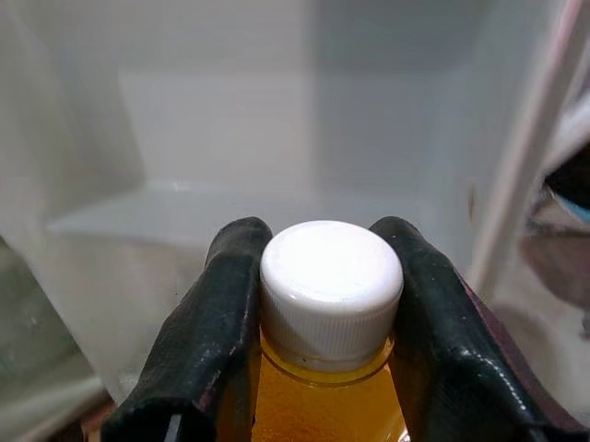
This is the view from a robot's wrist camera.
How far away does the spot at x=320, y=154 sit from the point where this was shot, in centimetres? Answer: about 28 centimeters
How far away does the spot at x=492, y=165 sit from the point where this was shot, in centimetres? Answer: about 20 centimeters
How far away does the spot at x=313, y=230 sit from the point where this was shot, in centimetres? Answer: about 8 centimeters
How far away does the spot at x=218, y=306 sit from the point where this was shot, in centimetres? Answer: about 6 centimeters
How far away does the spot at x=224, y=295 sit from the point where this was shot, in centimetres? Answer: about 6 centimeters
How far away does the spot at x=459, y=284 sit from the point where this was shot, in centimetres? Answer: about 7 centimeters
